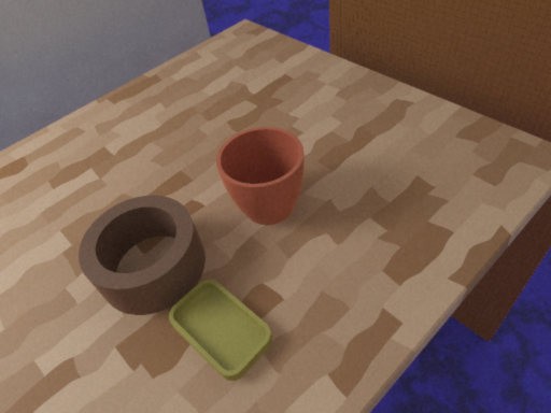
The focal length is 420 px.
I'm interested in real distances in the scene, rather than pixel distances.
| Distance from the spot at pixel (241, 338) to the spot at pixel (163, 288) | 0.081 metres |
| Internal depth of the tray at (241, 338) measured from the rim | 0.008 metres |
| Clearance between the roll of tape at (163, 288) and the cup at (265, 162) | 0.042 metres |
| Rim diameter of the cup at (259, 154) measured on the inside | 0.077 metres |
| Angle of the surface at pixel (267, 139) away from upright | 4° |
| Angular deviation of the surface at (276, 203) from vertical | 10° |
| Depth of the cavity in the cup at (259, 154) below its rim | 0.073 metres |
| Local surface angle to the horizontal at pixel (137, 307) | 90° |
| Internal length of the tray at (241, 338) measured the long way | 0.081 metres |
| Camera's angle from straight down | 41° |
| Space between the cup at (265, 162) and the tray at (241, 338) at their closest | 0.075 metres |
